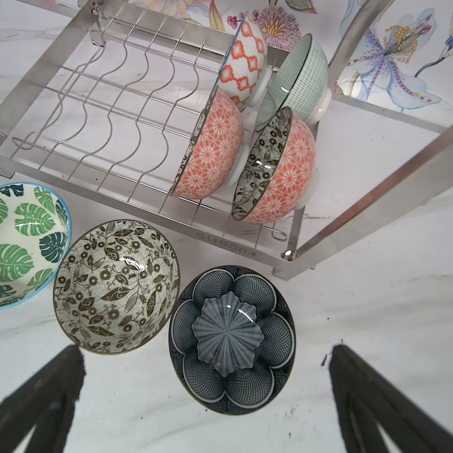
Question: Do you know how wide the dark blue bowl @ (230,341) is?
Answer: Width-wise, the dark blue bowl @ (230,341) comes in at 114mm.

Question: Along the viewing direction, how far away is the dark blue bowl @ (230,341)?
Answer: The estimated depth of the dark blue bowl @ (230,341) from the camera is 264mm.

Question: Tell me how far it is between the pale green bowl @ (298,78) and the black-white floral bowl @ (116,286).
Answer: Between the pale green bowl @ (298,78) and the black-white floral bowl @ (116,286), the distance is 285mm.

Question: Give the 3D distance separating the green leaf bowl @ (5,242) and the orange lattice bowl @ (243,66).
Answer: The Euclidean distance from the green leaf bowl @ (5,242) to the orange lattice bowl @ (243,66) measures 326mm.

